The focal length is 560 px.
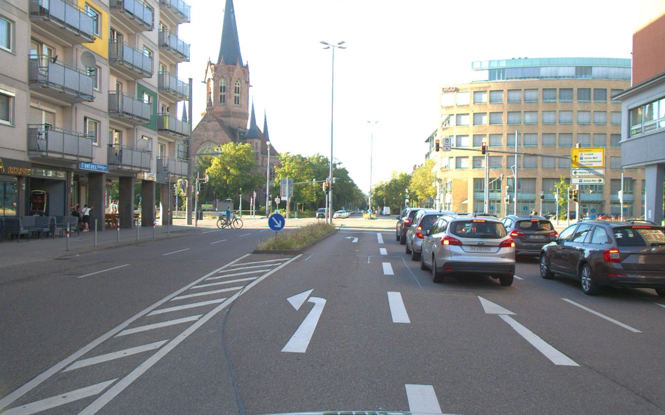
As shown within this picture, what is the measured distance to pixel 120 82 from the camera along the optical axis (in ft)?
111

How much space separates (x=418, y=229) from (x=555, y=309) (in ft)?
29.3

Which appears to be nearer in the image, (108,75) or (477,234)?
(477,234)

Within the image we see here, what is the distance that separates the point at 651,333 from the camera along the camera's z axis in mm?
7672

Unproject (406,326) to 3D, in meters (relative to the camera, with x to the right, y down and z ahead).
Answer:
(0.94, 1.61, 7.70)

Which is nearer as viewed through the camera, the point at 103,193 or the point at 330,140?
the point at 103,193

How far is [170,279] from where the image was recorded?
40.2 ft

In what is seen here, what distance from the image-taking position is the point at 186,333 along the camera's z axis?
6920 mm

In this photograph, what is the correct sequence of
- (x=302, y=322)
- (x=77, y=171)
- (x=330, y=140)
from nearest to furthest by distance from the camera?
1. (x=302, y=322)
2. (x=77, y=171)
3. (x=330, y=140)

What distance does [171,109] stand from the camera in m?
42.4

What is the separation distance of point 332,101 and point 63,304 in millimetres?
38253

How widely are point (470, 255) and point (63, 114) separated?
23292 millimetres

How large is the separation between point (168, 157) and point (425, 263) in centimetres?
3136

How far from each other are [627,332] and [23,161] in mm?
23636

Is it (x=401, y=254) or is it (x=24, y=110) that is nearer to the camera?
(x=401, y=254)

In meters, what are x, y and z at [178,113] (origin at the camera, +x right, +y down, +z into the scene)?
(-12.21, -6.63, 42.82)

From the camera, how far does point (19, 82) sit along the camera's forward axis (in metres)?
23.3

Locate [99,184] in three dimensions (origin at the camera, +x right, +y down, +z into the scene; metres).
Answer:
(-13.28, -1.03, 31.11)

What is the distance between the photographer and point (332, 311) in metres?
8.59

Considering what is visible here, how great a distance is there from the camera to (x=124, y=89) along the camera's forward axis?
3451 centimetres

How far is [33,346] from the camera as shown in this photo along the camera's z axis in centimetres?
638

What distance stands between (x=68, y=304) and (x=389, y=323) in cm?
529

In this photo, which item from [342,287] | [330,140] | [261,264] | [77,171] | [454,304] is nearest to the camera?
[454,304]
